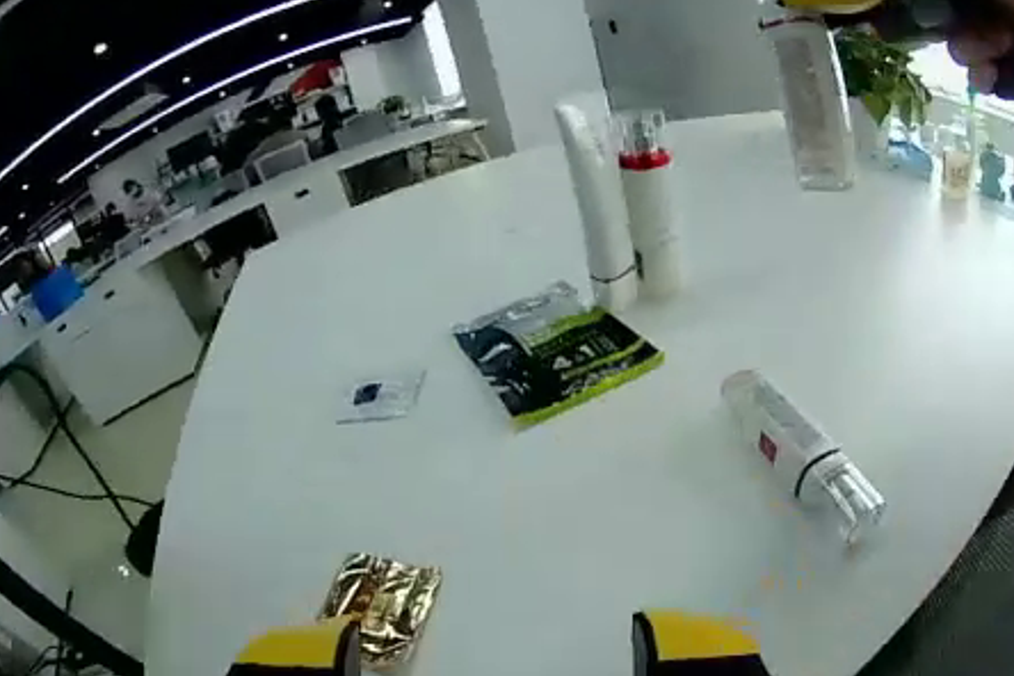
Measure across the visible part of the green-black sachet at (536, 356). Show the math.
True size ≈ 11.5 cm
Edges: (486, 380), (617, 319)
Size in pixels = √((617 − 486)² + (380 − 319)²) = 145 px
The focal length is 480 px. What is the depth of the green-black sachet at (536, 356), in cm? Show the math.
Depth = focal length × true size ÷ size in pixels = 480 × 11.5 ÷ 145 = 38.1 cm
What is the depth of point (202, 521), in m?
0.311
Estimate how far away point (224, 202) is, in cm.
272.7
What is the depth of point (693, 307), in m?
0.371
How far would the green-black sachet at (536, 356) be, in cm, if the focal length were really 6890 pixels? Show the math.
Depth = focal length × true size ÷ size in pixels = 6890 × 11.5 ÷ 145 = 546.4 cm
